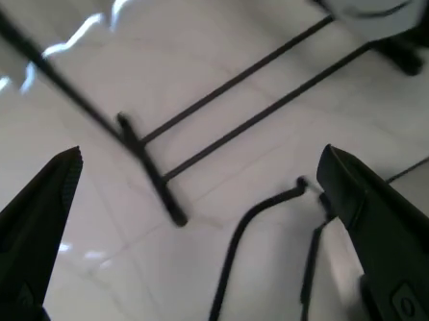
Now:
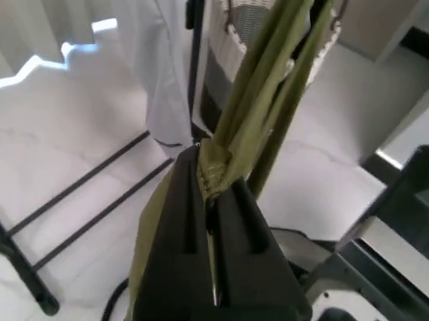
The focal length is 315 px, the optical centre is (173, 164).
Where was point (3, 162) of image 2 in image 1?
[140, 71]
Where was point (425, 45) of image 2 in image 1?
out of view
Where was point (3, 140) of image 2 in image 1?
[140, 49]
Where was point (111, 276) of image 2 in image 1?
[245, 198]
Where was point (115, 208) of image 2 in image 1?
[256, 124]
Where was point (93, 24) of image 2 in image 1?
out of view
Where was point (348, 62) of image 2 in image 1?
out of view
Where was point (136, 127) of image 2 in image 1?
[287, 31]
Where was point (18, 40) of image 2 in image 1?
out of view
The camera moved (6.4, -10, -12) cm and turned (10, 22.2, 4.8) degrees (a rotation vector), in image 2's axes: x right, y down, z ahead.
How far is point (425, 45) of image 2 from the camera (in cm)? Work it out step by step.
Match in image 1: out of view, so can't triangulate
Depth: about 139.6 cm
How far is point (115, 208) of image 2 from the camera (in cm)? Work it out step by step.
Match in image 1: (256, 124)
Lens distortion: small
Without the rotation = (256, 124) rotated by (-10, -22.2, -4.8) degrees = (130, 179)
Shift in y = 179 - 208 = -29 px
Pixels from centre = 179 - 164 = 15 px
Depth = (focal length * move down - pixels from centre * move ahead) / shift = (315 * (-10) - 15 * (-12)) / (-29) = (-3150 - (-180)) / (-29) = -2970 / (-29) = 102.4 cm
